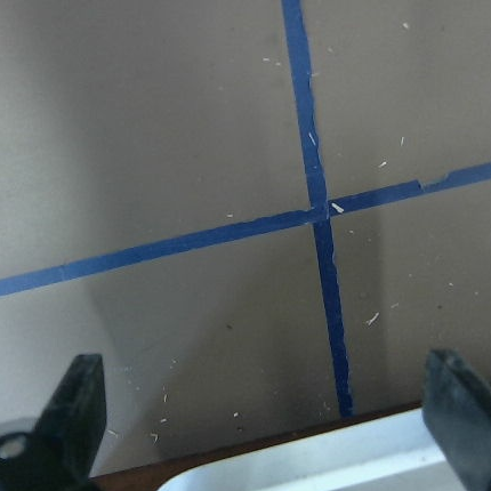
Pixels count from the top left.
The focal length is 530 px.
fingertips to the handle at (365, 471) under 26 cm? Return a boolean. True
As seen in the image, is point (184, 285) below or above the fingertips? Above
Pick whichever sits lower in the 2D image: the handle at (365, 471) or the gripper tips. The handle at (365, 471)
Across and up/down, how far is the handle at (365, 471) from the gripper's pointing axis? Right by 5.2 cm, down by 9.0 cm
